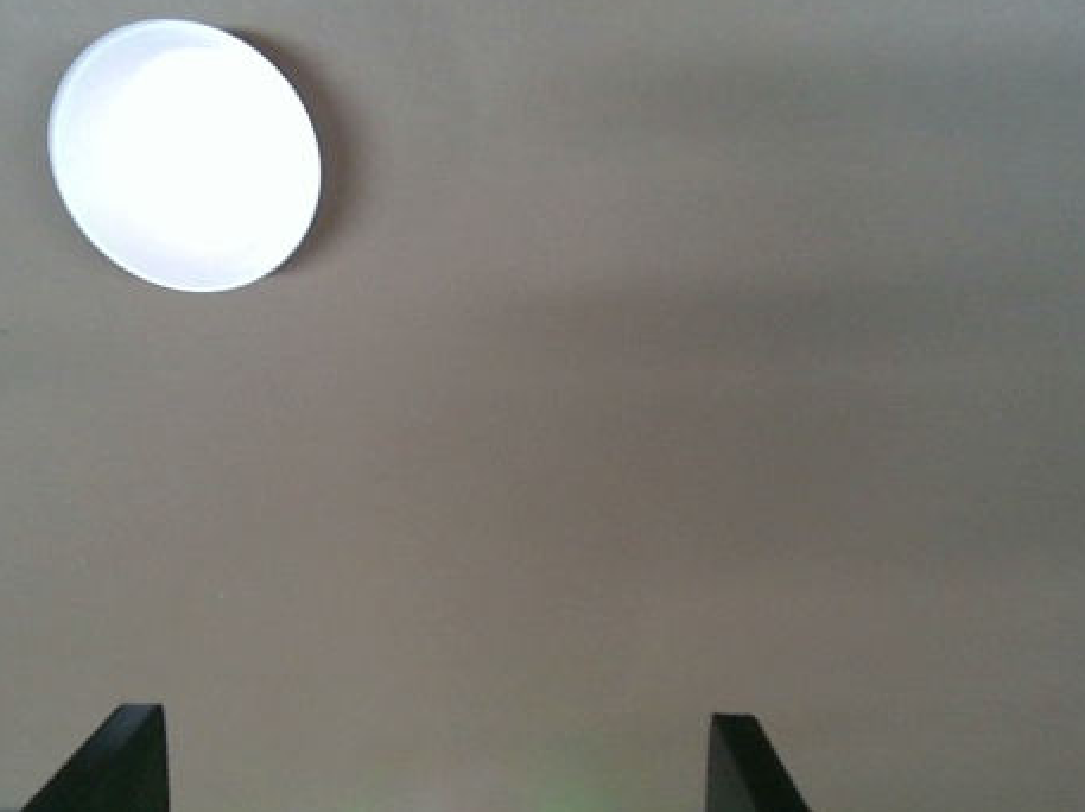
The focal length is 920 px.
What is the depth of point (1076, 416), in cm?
51.3
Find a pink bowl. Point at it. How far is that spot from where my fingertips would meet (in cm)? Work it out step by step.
Where the fingertips would meet: pixel (438, 766), depth ≈ 16.4 cm
Pink bowl: pixel (186, 153), depth ≈ 44.2 cm
Ahead = object depth − fingertip depth = 44.2 − 16.4 = 27.8 cm
Right of the fingertips ≈ -13.9 cm
Down from the fingertips ≈ -19.0 cm
Straight-line distance = √(ahead² + right² + down²) = √(27.8² + (-13.9)² + (-19.0)²) = 36.4 cm
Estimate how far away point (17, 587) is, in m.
0.55
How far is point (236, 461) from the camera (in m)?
0.52
